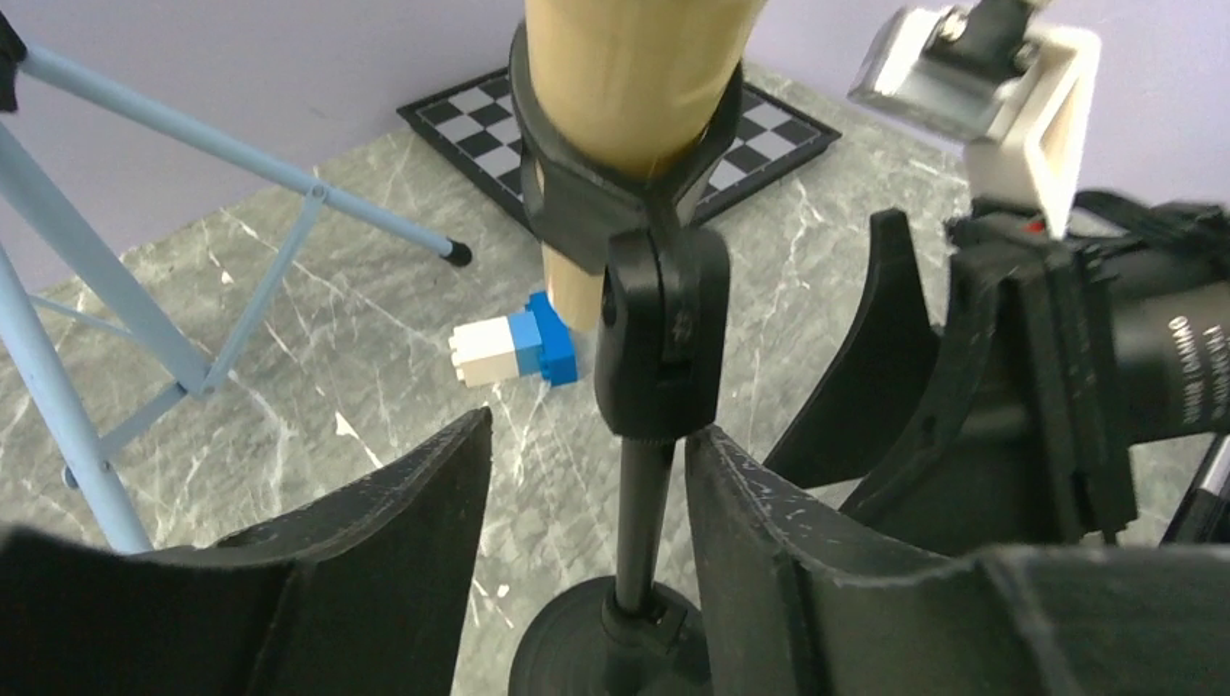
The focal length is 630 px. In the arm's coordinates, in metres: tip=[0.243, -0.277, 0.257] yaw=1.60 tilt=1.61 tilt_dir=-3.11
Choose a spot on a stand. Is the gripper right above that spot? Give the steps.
Stand: at (32, 195)
Where the gripper would land: (587, 425)
Offset right in the image ≈ -0.253 m
Offset up in the image ≈ 0.145 m
Image right, in the arm's axes = (cos(yaw), sin(yaw)) = (cos(1.60), sin(1.60)) = (-0.029, 1.000)
Image up, in the arm's axes = (-sin(yaw), cos(yaw)) = (-1.000, -0.029)
Move = offset right · image right + offset up · image up = -0.253 · (-0.029, 1.000) + 0.145 · (-1.000, -0.029) = (-0.138, -0.257) m
Target = tip + move = (0.243, -0.277) + (-0.138, -0.257) = (0.105, -0.534) m
Distance to move = √((-0.138)² + (-0.257)²) = 0.292 m
Lined up (within 0.02 m)? 0.292 ≥ 0.02, so no
